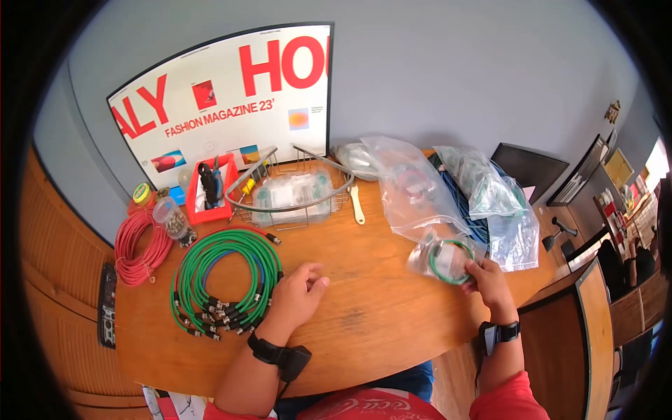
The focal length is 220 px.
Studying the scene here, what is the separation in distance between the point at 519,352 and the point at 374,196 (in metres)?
0.508

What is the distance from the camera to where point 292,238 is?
0.466 meters

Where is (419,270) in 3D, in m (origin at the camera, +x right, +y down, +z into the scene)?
(0.156, 0.092, 0.429)

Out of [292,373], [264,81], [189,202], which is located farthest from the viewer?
[189,202]

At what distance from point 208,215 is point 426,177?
0.574 metres

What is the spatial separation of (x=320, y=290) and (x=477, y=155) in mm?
558

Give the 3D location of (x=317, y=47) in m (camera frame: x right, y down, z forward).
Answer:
(-0.060, -0.376, 0.332)

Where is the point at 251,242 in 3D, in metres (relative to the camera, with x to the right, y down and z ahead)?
(-0.209, 0.036, 0.443)

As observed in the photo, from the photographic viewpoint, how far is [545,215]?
160.5cm

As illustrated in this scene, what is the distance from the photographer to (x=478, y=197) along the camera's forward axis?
1.486 feet

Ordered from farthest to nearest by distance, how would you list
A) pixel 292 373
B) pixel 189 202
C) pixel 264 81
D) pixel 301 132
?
pixel 301 132
pixel 189 202
pixel 264 81
pixel 292 373

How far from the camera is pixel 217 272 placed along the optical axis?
415 millimetres

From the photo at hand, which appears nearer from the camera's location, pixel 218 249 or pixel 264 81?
pixel 264 81

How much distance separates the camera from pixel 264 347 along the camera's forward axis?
0.933 feet

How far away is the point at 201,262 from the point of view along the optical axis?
413mm

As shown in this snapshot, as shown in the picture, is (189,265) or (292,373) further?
(189,265)

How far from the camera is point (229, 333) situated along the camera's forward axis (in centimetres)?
34.3

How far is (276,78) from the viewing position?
1.214 ft

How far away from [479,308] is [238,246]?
22.13 inches

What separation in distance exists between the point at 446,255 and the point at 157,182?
2.723ft

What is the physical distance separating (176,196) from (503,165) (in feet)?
4.531

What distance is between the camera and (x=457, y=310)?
0.407 meters

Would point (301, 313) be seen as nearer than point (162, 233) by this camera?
Yes
